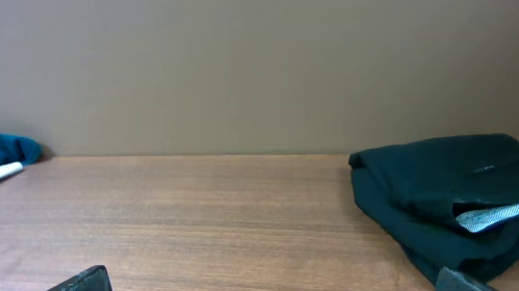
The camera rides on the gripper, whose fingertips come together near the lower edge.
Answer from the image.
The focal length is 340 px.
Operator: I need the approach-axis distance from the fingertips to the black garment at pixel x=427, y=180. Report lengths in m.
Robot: 0.311 m.
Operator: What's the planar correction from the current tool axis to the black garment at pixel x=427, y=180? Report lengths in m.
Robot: 0.186 m right; 0.131 m down.
